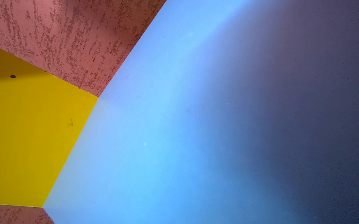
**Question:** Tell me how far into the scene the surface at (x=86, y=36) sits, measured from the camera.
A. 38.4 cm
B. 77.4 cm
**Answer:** A.

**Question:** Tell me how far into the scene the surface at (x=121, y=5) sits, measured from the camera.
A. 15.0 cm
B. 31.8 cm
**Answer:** B.

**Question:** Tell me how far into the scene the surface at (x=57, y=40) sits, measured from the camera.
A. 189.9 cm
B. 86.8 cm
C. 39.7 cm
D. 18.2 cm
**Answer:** C.

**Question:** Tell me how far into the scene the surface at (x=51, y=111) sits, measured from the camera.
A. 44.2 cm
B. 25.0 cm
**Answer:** B.

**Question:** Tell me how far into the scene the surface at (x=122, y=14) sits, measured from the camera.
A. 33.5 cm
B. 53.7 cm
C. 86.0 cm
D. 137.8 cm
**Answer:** A.

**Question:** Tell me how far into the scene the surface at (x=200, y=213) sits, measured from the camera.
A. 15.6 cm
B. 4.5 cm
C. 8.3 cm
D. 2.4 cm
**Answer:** D.

